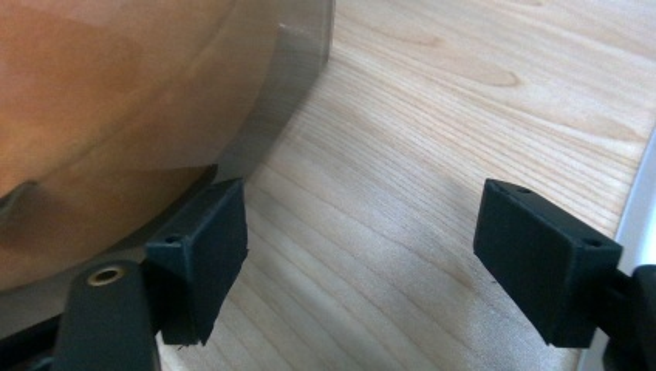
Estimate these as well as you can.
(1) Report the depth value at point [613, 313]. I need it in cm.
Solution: 6.1 cm.
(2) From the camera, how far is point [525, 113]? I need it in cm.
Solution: 14.1 cm.
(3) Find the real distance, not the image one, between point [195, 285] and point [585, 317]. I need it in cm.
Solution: 7.7 cm.
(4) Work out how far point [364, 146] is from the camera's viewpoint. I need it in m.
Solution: 0.135 m.
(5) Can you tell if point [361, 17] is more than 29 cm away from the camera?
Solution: Nope.
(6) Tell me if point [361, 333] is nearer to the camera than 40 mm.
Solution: Nope.
